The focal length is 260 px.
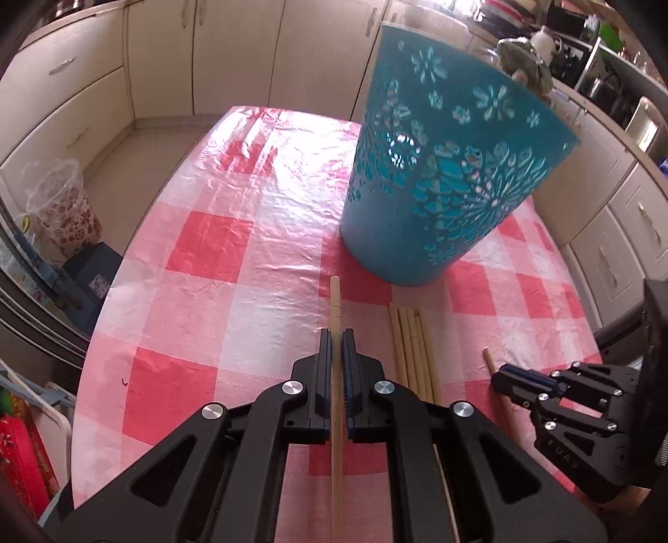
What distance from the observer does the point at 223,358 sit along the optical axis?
13.0cm

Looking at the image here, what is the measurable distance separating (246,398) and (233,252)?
0.319ft

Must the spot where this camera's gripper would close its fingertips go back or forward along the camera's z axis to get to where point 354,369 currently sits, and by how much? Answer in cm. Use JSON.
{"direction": "back", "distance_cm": 4.3}

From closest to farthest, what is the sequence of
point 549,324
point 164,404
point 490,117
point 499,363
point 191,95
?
point 490,117, point 164,404, point 499,363, point 549,324, point 191,95

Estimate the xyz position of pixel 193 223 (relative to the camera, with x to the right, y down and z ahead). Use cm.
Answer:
(-10.4, -3.6, 17.1)

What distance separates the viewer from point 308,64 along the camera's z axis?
76.3 centimetres

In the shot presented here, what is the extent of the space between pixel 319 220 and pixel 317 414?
6.34 inches

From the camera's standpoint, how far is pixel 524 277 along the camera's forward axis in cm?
23.2

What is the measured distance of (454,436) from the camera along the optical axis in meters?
0.05

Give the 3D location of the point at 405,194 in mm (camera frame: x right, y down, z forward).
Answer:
(38, -40, 124)

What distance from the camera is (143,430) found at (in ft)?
0.30

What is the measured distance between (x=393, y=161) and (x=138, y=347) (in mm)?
176

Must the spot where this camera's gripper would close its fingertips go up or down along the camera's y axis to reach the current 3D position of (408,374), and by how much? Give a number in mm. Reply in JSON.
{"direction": "down", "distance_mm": 31}

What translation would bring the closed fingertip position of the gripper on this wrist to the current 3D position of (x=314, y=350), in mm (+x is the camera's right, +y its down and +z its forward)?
(-10, 12, 16)

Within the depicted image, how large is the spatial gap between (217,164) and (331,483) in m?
0.26

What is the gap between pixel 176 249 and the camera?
157 mm

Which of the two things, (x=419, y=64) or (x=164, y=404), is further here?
(x=164, y=404)

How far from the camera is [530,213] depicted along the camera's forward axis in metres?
0.32

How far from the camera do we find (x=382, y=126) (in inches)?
4.42

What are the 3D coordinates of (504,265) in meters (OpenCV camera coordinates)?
(0.188, -0.006, 0.234)

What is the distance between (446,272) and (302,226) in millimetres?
128

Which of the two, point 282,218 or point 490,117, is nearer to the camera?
point 490,117

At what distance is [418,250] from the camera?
0.496 feet

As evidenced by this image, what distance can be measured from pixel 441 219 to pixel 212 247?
0.486 ft

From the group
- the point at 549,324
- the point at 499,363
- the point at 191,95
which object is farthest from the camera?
the point at 191,95

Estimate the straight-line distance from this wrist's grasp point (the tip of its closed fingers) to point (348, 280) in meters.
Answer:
0.06
